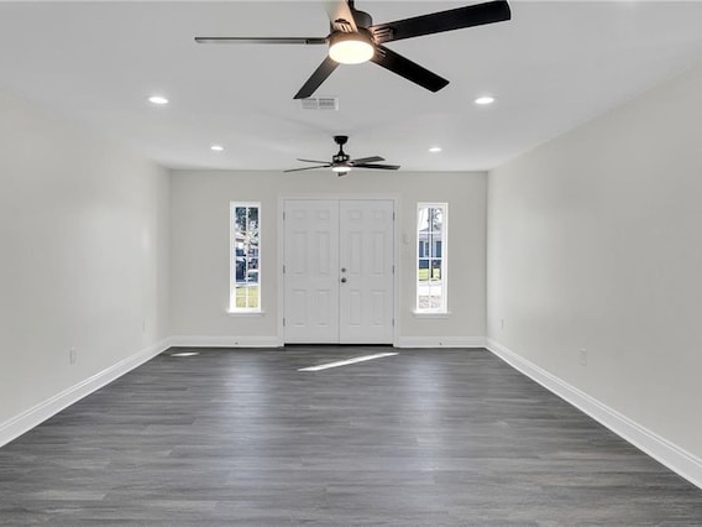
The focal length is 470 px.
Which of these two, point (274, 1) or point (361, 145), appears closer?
point (274, 1)

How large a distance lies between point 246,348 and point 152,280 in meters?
1.52

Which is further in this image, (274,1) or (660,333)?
(660,333)

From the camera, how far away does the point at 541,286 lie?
4760mm

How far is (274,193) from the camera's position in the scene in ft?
20.9

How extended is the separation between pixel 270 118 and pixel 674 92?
2797mm

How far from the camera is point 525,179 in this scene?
516cm

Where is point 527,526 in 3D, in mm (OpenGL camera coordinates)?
(848, -1267, -2266)

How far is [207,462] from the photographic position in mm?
2877

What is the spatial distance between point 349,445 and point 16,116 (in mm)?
3261

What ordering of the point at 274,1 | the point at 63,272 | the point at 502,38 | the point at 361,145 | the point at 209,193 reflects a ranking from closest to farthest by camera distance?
the point at 274,1 → the point at 502,38 → the point at 63,272 → the point at 361,145 → the point at 209,193

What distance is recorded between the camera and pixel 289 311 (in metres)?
6.45

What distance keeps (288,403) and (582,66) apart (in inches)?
129

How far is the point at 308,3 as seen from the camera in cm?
204

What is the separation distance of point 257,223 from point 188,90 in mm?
3389

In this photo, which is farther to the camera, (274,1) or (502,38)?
(502,38)

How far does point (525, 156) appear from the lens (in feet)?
16.9

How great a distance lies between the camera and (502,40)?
2.43 metres

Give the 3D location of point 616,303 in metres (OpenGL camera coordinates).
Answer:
(1.98, -0.30, -3.53)

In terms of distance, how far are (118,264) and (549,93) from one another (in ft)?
13.9

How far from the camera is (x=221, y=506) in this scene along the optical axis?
7.84ft

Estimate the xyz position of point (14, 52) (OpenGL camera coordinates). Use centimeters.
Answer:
(-185, 115, -250)

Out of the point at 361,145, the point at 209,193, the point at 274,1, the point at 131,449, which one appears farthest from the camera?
the point at 209,193
